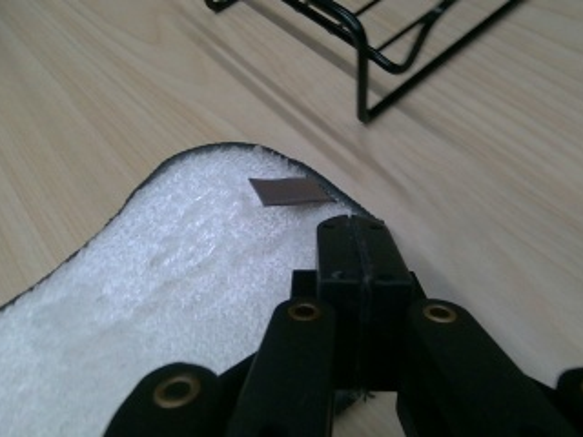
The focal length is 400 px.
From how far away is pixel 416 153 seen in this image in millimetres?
146

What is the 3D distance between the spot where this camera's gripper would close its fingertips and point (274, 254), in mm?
23

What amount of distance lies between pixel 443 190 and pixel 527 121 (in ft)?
0.149

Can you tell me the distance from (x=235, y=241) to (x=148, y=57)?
0.111 metres

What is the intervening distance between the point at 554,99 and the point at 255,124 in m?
0.118

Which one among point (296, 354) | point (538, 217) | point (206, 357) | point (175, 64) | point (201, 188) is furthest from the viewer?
point (175, 64)

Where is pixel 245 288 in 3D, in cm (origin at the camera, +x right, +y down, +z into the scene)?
(-1.5, 2.2, 12.8)

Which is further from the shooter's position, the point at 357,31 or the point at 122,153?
the point at 122,153

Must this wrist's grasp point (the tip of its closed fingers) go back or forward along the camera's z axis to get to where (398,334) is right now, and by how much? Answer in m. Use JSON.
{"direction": "back", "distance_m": 0.037}

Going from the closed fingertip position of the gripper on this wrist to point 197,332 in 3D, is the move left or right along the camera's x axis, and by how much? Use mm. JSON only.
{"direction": "left", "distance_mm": 44}

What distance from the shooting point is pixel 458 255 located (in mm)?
126

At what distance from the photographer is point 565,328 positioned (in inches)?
4.39

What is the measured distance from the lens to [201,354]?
11.1 cm

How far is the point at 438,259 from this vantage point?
0.127 meters

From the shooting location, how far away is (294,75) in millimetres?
173

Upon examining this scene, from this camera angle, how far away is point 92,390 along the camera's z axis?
4.91 inches

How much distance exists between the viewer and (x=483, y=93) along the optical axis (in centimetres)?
15.4

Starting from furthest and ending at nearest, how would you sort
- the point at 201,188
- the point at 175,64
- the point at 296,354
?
the point at 175,64 → the point at 201,188 → the point at 296,354

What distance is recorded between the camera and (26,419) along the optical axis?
0.123 m

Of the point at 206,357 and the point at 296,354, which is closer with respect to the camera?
the point at 296,354

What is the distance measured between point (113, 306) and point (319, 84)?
117mm

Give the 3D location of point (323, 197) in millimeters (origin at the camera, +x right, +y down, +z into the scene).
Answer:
(12, -8, 143)

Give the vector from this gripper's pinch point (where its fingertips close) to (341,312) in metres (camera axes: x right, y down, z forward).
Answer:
(-0.004, 0.012, -0.036)

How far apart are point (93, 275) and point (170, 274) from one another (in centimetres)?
2.8

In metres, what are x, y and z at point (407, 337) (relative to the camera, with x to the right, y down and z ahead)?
(0.020, 0.021, 0.069)

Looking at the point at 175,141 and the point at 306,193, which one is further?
the point at 175,141

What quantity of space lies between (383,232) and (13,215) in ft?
0.481
